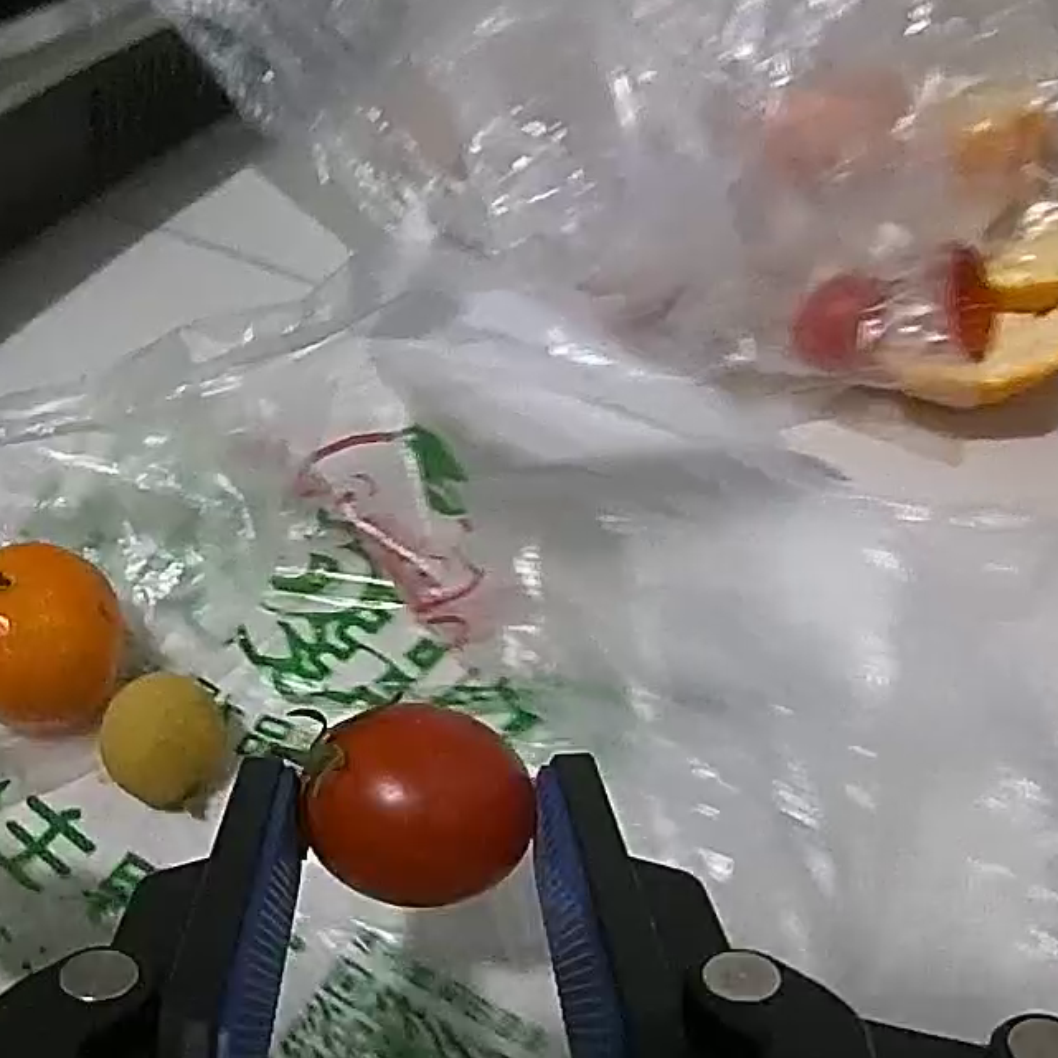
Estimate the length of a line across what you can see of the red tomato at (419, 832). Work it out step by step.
True size ≈ 2.5 cm
Edge pixels: (419, 702), (419, 910)
Size in the image = 910 - 702 = 208 px
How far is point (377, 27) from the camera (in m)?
0.281
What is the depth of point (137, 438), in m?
0.234
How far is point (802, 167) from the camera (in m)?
0.240
